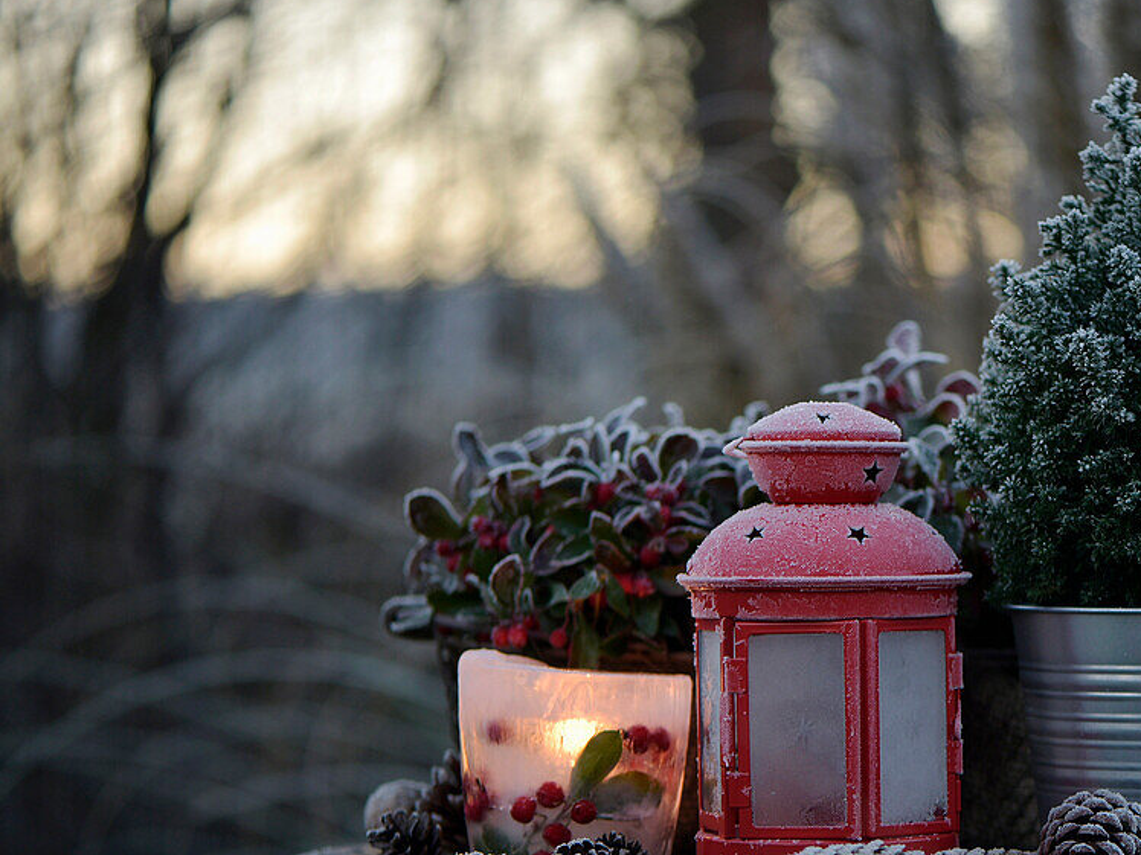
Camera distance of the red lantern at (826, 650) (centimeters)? 126.0 cm
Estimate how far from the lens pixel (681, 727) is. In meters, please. 1.348 m
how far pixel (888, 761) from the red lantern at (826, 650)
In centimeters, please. 6.4 cm
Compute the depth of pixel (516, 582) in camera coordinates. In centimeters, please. 139.2 cm
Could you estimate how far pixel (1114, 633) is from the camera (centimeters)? 126.1 cm
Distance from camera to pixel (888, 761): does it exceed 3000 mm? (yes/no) no
